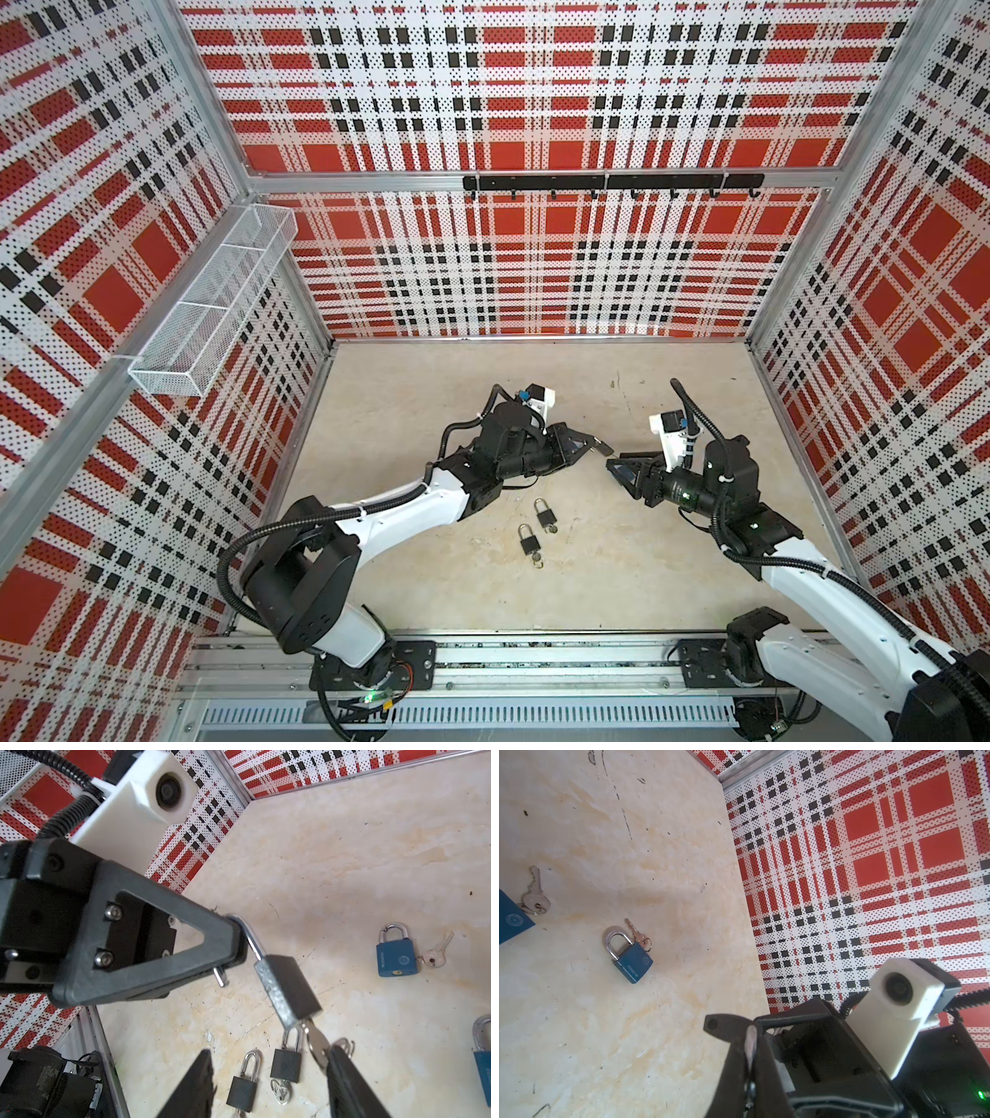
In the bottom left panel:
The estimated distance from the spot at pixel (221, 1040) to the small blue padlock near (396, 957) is 0.255 meters.
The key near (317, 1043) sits 0.093 meters from the camera.
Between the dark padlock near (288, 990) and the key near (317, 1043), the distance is 0.020 meters.
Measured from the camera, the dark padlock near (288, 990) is 0.101 meters away.
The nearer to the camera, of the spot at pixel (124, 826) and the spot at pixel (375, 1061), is the spot at pixel (124, 826).
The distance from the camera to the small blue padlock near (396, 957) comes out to 0.264 meters.
